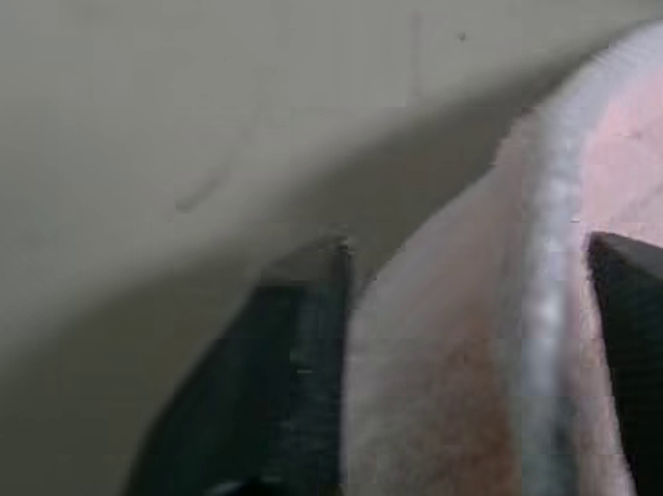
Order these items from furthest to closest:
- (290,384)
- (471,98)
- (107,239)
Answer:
(471,98)
(107,239)
(290,384)

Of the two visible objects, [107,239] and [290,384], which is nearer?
[290,384]

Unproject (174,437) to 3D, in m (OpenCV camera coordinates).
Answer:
(-0.014, 0.018, 0.070)

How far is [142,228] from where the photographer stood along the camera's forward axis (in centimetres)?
13.0

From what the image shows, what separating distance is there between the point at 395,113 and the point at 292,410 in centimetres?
10.2

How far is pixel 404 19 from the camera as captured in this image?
179 mm

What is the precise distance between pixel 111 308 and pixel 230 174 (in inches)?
1.39

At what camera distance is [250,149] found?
0.475 ft

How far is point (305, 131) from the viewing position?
0.15 m

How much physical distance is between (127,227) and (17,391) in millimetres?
33

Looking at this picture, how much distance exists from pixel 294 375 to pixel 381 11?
0.427 feet

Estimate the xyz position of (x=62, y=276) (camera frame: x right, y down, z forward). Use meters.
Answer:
(-0.043, 0.004, 0.122)

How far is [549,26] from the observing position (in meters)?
0.19

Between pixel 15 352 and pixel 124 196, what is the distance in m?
0.03

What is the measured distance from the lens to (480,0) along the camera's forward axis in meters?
0.19

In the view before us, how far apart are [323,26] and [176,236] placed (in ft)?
0.23

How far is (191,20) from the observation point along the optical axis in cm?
16.1

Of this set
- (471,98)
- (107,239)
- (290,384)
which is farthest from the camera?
(471,98)

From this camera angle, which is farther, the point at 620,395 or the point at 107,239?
the point at 107,239

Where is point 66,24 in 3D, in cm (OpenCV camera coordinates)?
(-5.5, -4.7, 15.2)

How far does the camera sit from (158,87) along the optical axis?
0.487 feet

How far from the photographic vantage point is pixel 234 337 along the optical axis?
0.08 m

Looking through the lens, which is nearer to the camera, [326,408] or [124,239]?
[326,408]
